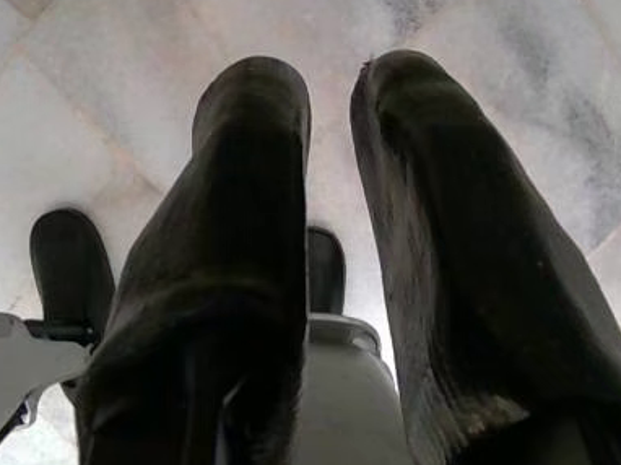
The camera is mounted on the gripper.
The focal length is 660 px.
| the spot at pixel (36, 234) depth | 62.4 centimeters. |
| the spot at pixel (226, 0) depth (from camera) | 61.3 centimeters. |
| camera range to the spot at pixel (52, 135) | 62.2 centimeters. |
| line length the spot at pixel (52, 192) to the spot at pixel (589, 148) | 53.0 centimeters. |
